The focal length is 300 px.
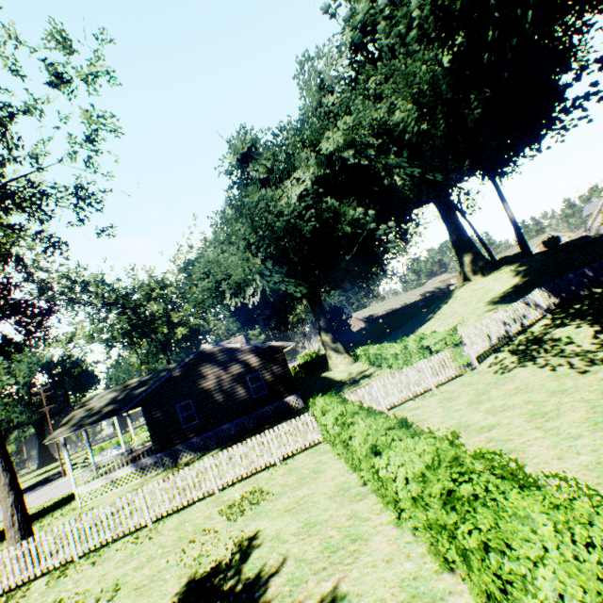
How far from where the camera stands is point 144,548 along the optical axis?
31.0ft

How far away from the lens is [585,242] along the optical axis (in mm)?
26328

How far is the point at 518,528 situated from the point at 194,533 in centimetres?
973

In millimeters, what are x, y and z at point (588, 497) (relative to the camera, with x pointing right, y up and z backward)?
(2686, -1830, -2822)

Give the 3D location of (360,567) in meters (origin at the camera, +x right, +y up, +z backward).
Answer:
(1.04, -4.71, -5.34)

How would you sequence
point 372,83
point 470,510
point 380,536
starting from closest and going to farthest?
point 470,510, point 380,536, point 372,83

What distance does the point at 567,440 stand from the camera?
6512mm

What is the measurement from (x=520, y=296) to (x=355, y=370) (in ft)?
47.0

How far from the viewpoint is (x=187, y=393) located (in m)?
20.8

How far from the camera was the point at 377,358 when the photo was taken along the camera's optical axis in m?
24.7

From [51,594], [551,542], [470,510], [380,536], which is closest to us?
[551,542]

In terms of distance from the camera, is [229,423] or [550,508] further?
[229,423]

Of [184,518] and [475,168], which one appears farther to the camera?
[475,168]

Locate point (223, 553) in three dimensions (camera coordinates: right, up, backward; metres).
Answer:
(-1.92, -6.24, -7.46)

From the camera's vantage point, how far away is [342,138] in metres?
23.1

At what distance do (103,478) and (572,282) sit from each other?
29570 millimetres

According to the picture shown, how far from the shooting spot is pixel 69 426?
19781 millimetres

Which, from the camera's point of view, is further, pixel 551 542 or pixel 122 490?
pixel 122 490

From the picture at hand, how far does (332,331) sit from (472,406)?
872 inches

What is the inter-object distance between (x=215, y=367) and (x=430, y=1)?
20916mm

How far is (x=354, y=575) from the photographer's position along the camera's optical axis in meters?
5.23

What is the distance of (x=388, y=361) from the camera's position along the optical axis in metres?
22.4

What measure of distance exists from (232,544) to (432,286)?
66326 mm
